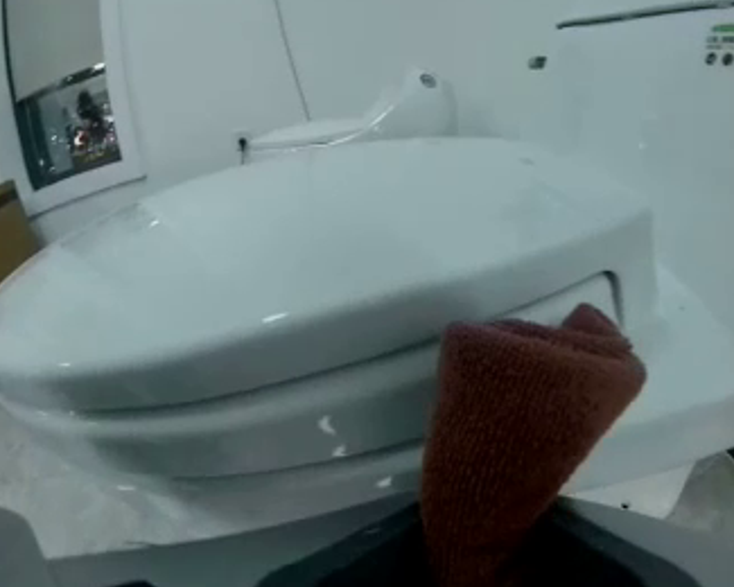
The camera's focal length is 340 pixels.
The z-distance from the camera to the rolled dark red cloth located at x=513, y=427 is 7cm.
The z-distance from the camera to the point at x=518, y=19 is 82cm.
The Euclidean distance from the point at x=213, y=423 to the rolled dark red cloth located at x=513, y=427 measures 9cm.
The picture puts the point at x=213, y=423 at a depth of 11cm.
